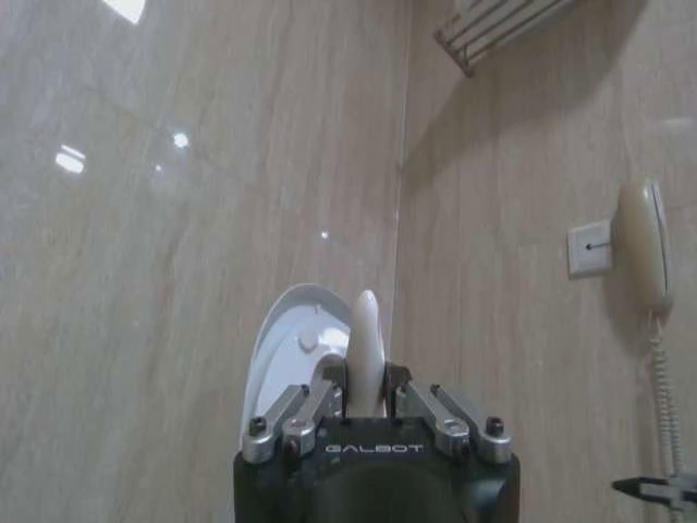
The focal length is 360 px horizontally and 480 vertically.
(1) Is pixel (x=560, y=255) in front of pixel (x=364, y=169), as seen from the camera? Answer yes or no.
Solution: Yes
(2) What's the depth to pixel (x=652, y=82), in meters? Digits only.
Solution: 0.810
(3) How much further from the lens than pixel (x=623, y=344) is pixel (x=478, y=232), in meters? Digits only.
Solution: 0.330
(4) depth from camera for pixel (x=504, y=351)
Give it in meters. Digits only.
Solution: 0.927
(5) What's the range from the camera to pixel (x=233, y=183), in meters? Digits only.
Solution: 0.863
